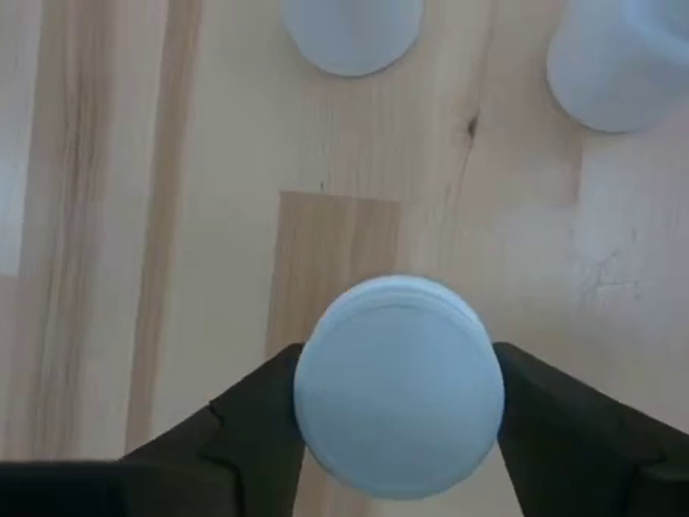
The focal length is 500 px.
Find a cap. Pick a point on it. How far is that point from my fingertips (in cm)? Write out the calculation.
Where the fingertips would meet: at (400, 362), depth ≈ 10.9 cm
Cap: at (322, 400), depth ≈ 8.3 cm
Ahead = object depth − fingertip depth = 8.3 − 10.9 = -2.6 cm
Right of the fingertips ≈ -1.6 cm
Down from the fingertips ≈ 0.2 cm
Total distance = √(ahead² + right² + down²) = √((-2.6)² + (-1.6)² + 0.2²) = 3.1 cm
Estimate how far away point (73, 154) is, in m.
0.162
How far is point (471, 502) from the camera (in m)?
0.151
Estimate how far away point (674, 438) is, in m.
0.064
